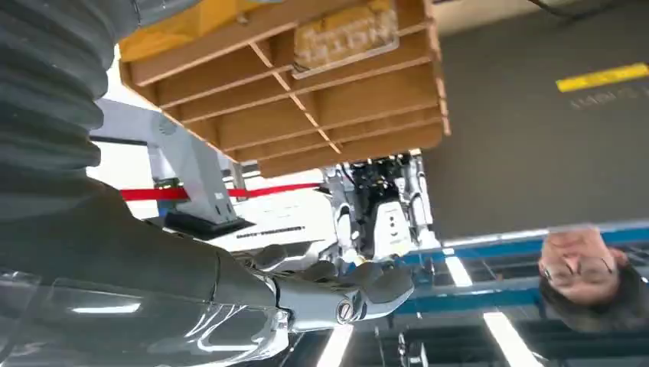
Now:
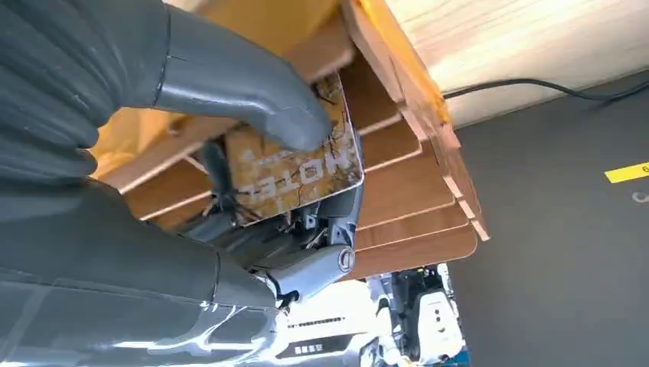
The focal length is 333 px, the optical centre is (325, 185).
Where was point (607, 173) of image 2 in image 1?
[557, 83]
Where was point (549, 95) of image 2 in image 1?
[525, 10]
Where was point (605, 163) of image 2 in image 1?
[556, 73]
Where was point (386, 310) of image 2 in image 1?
[347, 217]
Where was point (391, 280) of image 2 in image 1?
[353, 189]
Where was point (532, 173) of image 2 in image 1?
[499, 80]
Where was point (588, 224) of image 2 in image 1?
[535, 123]
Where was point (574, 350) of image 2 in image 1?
[507, 212]
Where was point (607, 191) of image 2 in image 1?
[555, 98]
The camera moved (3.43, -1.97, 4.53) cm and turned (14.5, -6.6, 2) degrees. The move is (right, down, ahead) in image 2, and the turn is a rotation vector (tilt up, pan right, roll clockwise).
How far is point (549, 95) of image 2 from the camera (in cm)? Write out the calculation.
Match in image 1: (525, 10)
Lens distortion: small
With the camera's turn undone = (525, 10) rotated by (-14.5, 6.6, -2) degrees = (553, 91)
Parallax in x = 553 - 549 = 4 px, too small to triangulate
Depth ~ 32.0 cm
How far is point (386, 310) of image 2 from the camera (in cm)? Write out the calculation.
Match in image 1: (347, 217)
Lens distortion: small
With the camera's turn undone = (347, 217) rotated by (-14.5, 6.6, -2) degrees = (391, 306)
Parallax in x = 391 - 386 = 5 px, too small to triangulate
Depth ~ 196.3 cm
